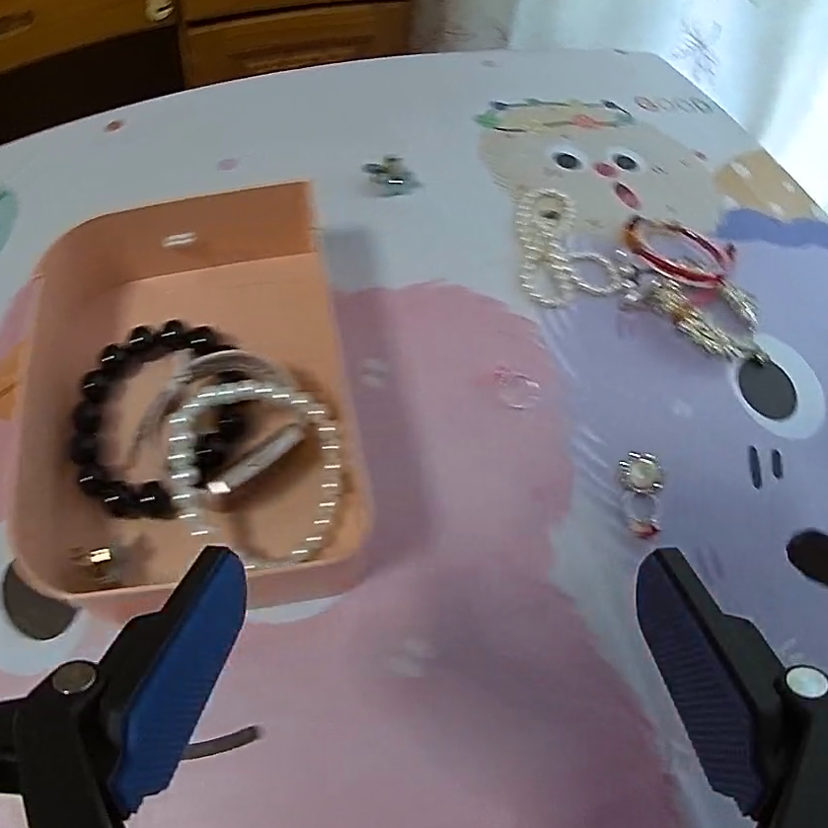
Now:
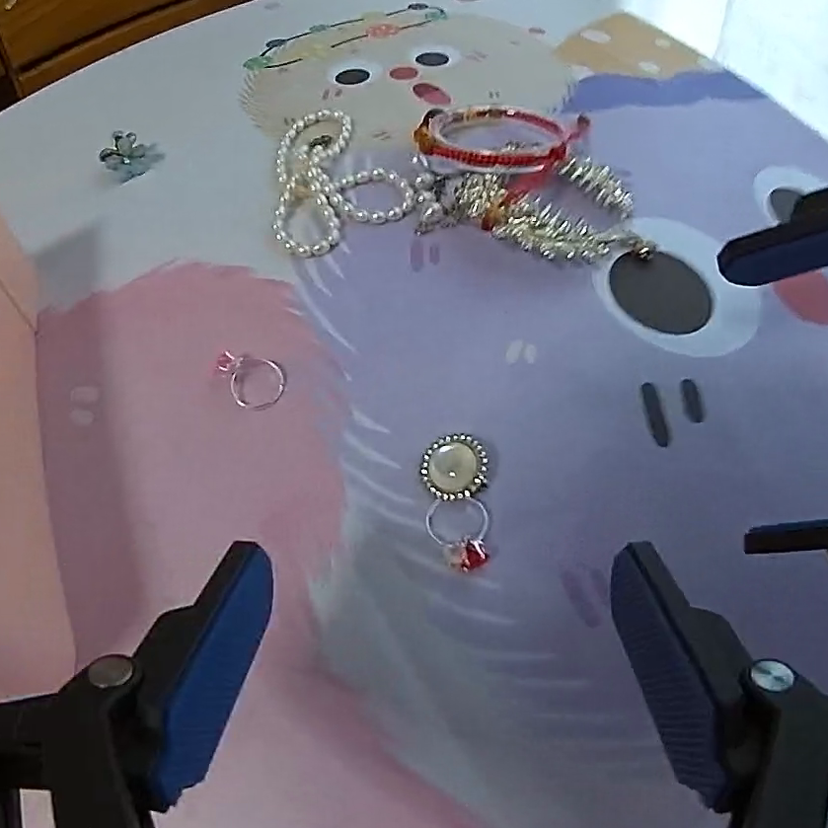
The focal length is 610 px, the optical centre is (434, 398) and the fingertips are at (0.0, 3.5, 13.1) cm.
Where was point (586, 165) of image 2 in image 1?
[732, 287]
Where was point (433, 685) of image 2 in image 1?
[619, 604]
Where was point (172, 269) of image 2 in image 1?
[441, 287]
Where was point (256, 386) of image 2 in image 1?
[515, 393]
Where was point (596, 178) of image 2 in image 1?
[737, 297]
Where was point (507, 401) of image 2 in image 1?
[673, 439]
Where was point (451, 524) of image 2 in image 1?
[637, 508]
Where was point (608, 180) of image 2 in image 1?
[744, 301]
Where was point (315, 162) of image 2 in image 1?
[553, 234]
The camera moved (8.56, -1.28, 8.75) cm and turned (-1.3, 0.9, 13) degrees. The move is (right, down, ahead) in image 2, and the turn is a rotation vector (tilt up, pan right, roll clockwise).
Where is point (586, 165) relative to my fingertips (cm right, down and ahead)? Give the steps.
In image 1: (732, 287)
Lens distortion: too large to triangulate
Depth by eye ~ 23.0 cm
Right of the camera ~ 6.2 cm
Down from the camera ~ -9.5 cm
From the fingertips = (right, down, depth) - fingertips = (6.2, -9.5, 23.0) - (0.0, 3.5, 13.1) = (6.2, -13.0, 9.9) cm
Between the fingers? no
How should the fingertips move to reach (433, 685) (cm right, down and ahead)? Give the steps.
In image 1: (619, 604)
Lens distortion: too large to triangulate
Depth by eye ~ 14.0 cm
Right of the camera ~ 0.0 cm
Down from the camera ~ 7.2 cm
From the fingertips = (right, down, depth) - fingertips = (0.0, 7.2, 14.0) - (0.0, 3.5, 13.1) = (0.0, 3.7, 0.9) cm
Between the fingers? no
